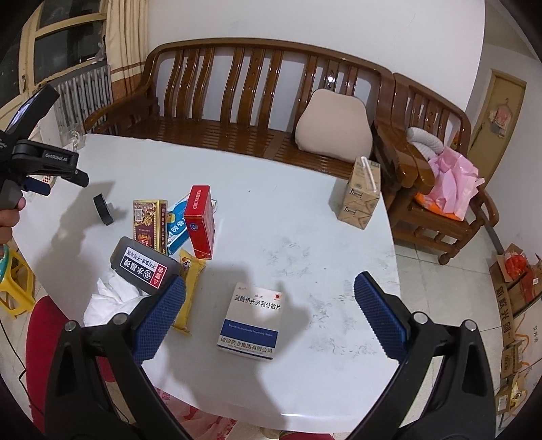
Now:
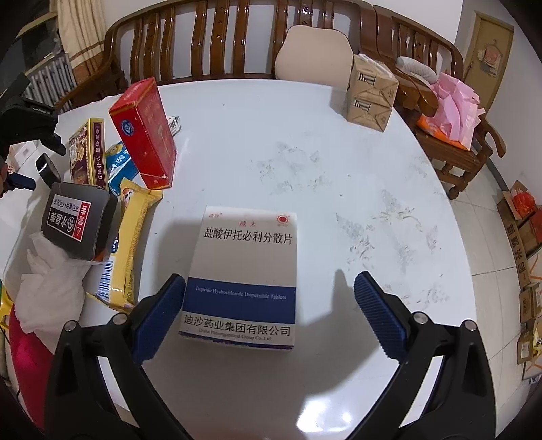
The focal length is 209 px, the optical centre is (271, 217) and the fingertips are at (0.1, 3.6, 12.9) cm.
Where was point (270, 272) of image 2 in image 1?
[266, 322]
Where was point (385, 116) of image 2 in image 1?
[366, 219]
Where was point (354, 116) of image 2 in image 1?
[343, 217]
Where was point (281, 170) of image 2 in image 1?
[282, 261]
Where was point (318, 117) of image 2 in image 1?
[316, 213]
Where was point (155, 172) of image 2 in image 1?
[204, 251]
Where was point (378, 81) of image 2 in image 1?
[364, 196]
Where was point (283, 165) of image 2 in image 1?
[284, 256]
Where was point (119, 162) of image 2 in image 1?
[175, 232]
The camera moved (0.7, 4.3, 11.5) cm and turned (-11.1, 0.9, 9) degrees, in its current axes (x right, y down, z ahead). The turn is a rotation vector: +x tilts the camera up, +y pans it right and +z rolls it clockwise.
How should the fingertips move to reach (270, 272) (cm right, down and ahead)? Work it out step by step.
Same point in image 1: (266, 322)
Lens distortion: small
With the camera's turn undone = (266, 322) rotated by (11.1, -0.9, -9) degrees = (275, 275)
Parallax in x = 275 − 270 = 5 px, too small to triangulate
Depth ≈ 10.8 cm
Right of the camera = (x − centre x) × depth ÷ focal length = (270 − 271) × 10.8 ÷ 209 = -0.1 cm
Down from the camera = (y − centre y) × depth ÷ focal length = (272 − 217) × 10.8 ÷ 209 = 2.8 cm
From the fingertips = (right, down, depth) − fingertips = (-0.1, 2.8, 10.8) − (0.1, 3.6, 12.9) = (-0.2, -0.8, -2.1) cm
Between the fingers? maybe
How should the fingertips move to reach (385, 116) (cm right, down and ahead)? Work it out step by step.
Same point in image 1: (366, 219)
Lens distortion: too large to triangulate
Depth ≈ 21.4 cm
Right of the camera ≈ 14.5 cm
Down from the camera ≈ -12.8 cm
From the fingertips = (right, down, depth) − fingertips = (14.5, -12.8, 21.4) − (0.1, 3.6, 12.9) = (14.4, -16.4, 8.5) cm
Between the fingers? no
